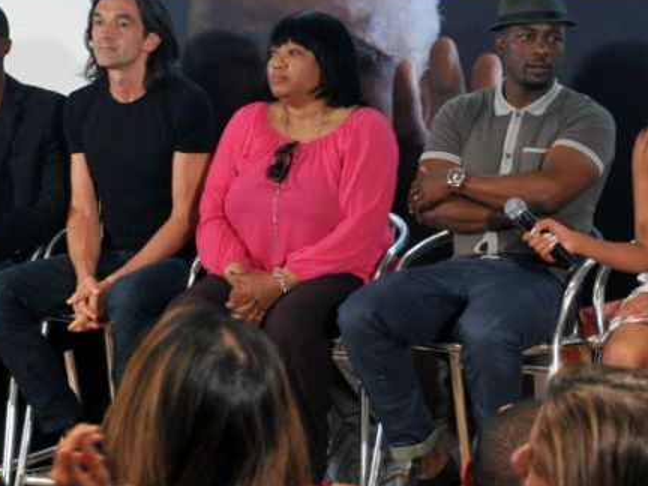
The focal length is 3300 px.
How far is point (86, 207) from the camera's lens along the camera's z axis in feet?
36.3

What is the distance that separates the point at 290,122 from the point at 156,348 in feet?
17.9

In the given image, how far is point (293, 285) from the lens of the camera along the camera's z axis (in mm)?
10012

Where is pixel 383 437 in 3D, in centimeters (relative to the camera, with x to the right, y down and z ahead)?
(18, 59, 1008)

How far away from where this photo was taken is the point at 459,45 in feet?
36.2

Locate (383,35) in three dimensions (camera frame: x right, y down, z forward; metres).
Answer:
(0.20, -0.70, 11.15)

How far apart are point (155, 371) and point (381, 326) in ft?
14.7

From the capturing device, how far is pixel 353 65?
1057 cm

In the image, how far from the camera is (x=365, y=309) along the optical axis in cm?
958

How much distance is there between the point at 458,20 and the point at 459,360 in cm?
173

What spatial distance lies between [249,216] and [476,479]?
457cm

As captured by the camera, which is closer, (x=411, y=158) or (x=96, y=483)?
(x=96, y=483)

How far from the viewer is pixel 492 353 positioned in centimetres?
930

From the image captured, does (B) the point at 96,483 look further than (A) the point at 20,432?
No

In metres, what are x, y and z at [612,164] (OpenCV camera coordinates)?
(0.95, -0.26, 10.81)

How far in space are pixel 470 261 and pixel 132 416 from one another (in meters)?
4.99

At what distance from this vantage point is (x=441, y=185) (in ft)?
33.0

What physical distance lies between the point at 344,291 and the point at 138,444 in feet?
16.3

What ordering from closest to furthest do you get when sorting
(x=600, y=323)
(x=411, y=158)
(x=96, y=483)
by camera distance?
(x=96, y=483)
(x=600, y=323)
(x=411, y=158)

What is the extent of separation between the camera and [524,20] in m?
10.3

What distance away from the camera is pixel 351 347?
9.60 meters

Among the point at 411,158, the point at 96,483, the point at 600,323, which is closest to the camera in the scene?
the point at 96,483

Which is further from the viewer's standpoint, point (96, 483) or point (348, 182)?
point (348, 182)
